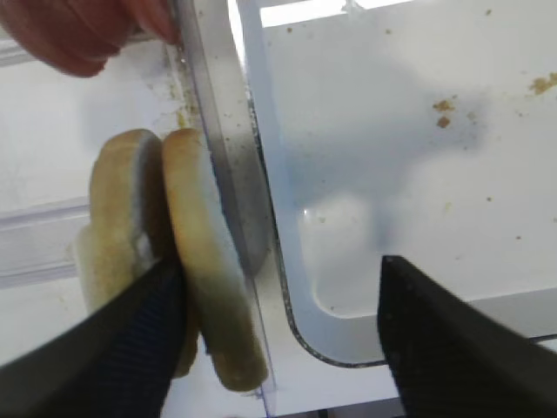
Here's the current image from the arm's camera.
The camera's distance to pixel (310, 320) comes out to 20.9 cm.
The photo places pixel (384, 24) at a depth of 18.3 cm.
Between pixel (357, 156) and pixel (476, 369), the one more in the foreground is pixel (476, 369).
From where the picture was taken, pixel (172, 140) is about 12.9 cm away.
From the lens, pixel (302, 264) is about 20.7 cm away.
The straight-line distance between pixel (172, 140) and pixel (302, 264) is 10.2 cm.
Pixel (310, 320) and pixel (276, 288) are 2.2 cm apart.
